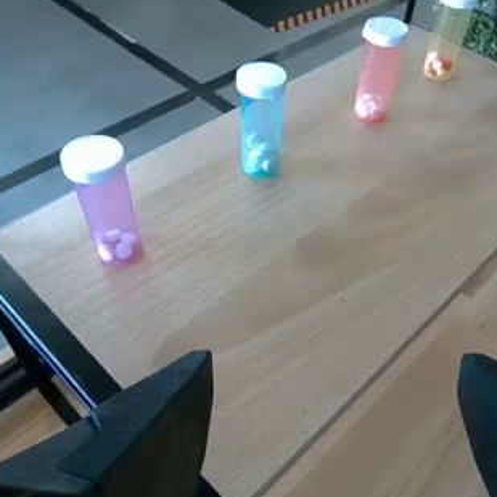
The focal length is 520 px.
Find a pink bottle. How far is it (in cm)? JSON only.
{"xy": [94, 163], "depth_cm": 22.0}
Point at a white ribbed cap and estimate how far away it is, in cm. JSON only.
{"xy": [386, 31], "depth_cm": 32.0}
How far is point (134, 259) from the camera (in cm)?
26.7
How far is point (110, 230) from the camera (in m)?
0.251
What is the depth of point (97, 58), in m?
2.324
